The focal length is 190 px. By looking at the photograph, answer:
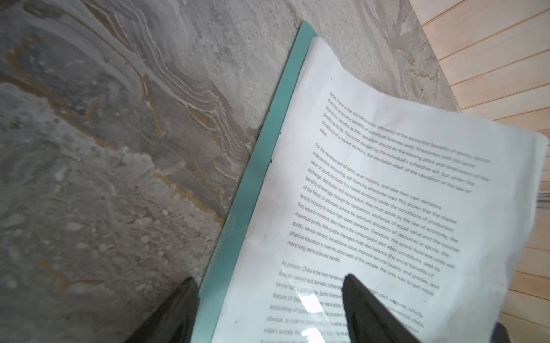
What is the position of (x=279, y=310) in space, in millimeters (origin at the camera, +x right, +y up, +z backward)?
(6, -82, -125)

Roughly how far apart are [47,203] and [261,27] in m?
0.139

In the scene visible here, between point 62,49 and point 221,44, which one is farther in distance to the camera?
point 221,44

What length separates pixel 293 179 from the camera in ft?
0.443

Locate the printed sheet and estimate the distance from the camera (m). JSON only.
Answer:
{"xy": [387, 207], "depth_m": 0.180}

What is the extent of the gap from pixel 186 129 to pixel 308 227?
3.99 inches

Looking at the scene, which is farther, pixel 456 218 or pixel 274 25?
pixel 456 218

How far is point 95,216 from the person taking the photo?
0.079 metres

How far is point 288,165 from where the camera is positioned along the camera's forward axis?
13.3cm

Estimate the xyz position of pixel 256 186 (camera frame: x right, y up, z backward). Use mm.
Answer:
(-9, -6, -120)

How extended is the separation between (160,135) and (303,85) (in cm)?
10.3

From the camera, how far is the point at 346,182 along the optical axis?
164 millimetres

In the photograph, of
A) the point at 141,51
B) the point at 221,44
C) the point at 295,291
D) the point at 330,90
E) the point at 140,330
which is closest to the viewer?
the point at 140,330

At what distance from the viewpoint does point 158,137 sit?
0.093m

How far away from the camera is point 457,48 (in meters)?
0.326

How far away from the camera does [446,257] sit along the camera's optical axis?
16.0 centimetres

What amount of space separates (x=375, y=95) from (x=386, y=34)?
0.087m

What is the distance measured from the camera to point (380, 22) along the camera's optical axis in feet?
0.703
